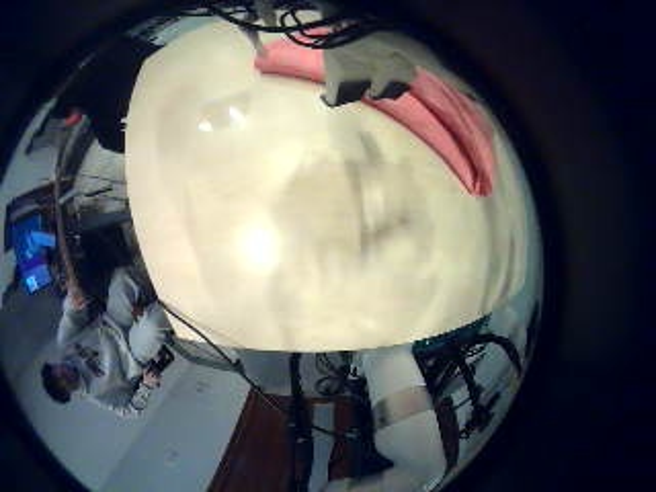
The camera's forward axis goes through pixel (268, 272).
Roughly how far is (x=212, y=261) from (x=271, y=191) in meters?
0.12

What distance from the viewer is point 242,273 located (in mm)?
197

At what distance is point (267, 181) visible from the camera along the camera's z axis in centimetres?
14.7

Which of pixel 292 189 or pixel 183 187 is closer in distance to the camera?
pixel 292 189

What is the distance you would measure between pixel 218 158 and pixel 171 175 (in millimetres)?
78

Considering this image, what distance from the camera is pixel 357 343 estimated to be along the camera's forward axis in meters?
0.20

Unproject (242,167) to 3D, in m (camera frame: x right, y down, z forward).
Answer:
(-0.027, -0.116, 0.146)

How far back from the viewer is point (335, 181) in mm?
132

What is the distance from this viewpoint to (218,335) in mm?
258

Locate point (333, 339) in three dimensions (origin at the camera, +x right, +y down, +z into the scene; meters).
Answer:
(0.096, 0.098, 0.204)

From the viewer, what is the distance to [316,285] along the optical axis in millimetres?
179

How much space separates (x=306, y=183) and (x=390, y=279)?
14.8cm

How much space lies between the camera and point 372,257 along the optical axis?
0.15m

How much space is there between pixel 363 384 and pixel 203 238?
0.43 metres

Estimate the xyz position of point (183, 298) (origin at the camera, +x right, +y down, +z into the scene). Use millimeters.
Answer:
(-147, 44, 244)

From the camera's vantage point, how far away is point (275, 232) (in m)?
0.17

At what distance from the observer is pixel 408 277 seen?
0.15 metres

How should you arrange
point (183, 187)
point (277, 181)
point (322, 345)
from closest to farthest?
point (277, 181)
point (183, 187)
point (322, 345)

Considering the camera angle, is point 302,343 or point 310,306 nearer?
point 310,306

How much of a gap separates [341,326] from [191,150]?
0.31 metres

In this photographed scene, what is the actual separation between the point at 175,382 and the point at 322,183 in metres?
2.08

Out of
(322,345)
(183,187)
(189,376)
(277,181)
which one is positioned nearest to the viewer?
(277,181)

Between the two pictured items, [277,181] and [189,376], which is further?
[189,376]
